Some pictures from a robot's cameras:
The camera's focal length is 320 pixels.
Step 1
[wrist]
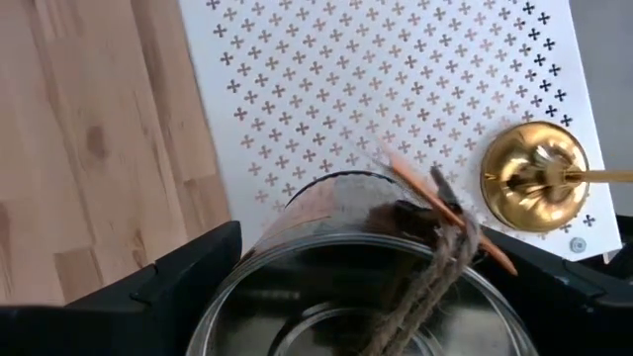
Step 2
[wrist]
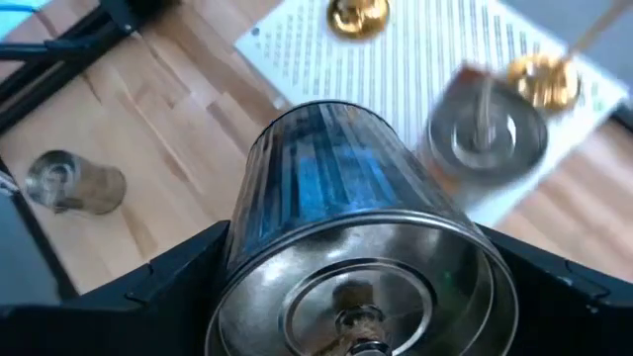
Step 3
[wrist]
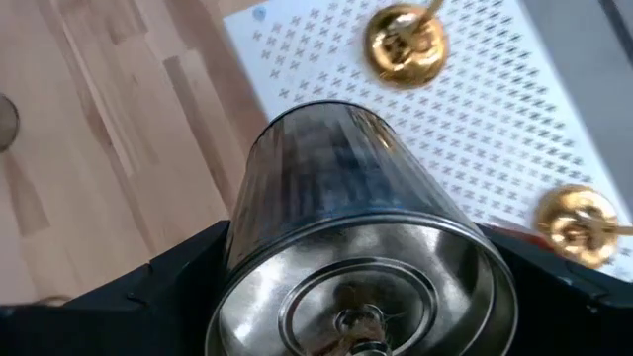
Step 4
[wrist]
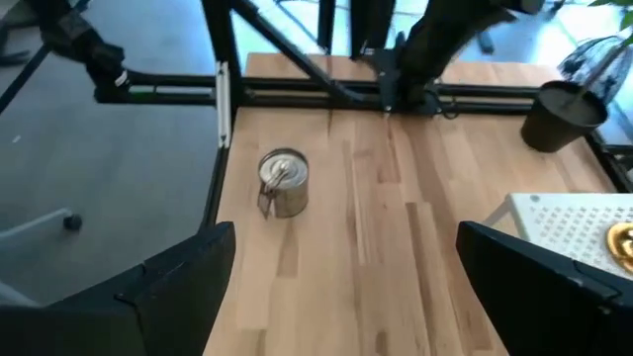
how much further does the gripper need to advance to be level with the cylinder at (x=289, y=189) 338 millimetres
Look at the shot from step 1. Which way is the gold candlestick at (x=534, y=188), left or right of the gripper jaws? right
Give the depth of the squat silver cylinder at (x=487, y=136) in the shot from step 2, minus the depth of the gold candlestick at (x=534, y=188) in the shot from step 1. 31 millimetres
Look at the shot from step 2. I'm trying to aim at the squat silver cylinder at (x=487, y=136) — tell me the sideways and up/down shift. 99 millimetres to the right, 7 millimetres up
